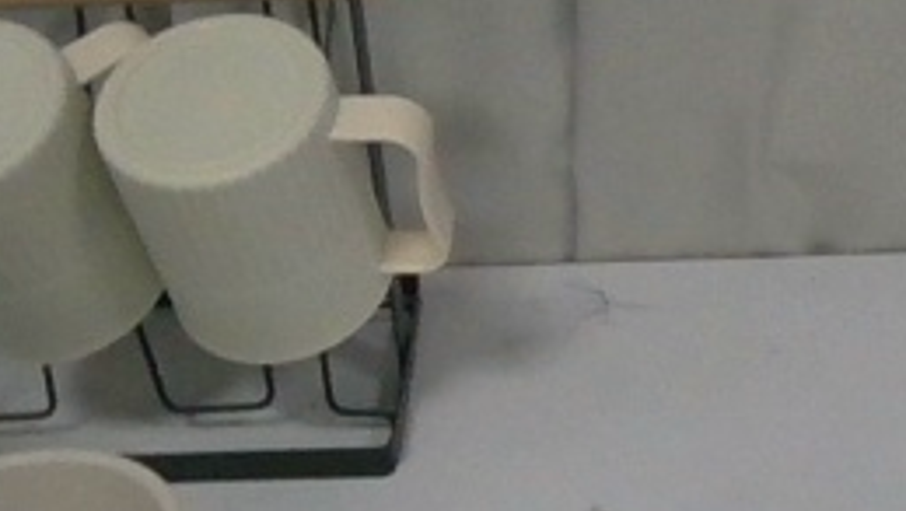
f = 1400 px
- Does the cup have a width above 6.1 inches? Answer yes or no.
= no
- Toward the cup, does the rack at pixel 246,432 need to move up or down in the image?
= up
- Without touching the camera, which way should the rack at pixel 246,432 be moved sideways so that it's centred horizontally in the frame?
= right
